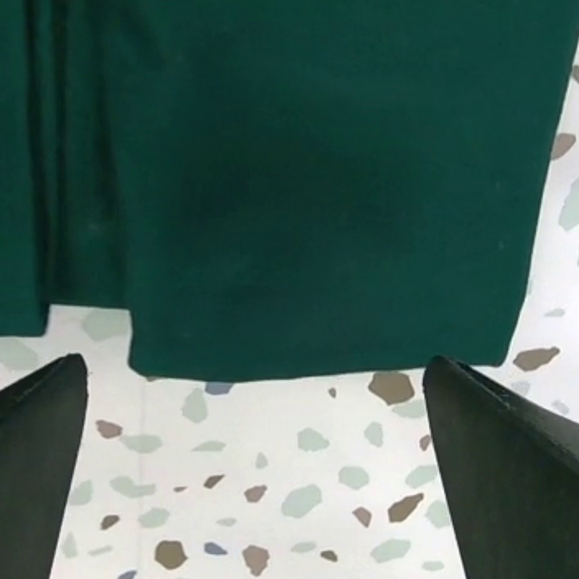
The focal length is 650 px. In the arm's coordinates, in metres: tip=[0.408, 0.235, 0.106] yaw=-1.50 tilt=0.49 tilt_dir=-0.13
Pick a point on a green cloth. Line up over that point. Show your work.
Green cloth: pixel (254, 120)
Where the gripper would land: (237, 279)
Error right in the picture ≈ 0.005 m
Error up in the picture ≈ 0.050 m
Picture right, in the arm's axes = (cos(yaw), sin(yaw)) = (cos(-1.50), sin(-1.50)) = (0.071, -0.997)
Picture up, in the arm's axes = (-sin(yaw), cos(yaw)) = (0.997, 0.071)
Move = error right × picture right + error up × picture up = 0.005 × (0.071, -0.997) + 0.050 × (0.997, 0.071) = (0.050, -0.001) m
Goal = tip + move = (0.408, 0.235) + (0.050, -0.001) = (0.458, 0.234) m
Distance to move = √(0.050² + (-0.001)²) = 0.050 m
Lined up before moving (within 0.02 m)? 0.050 ≥ 0.02, so no
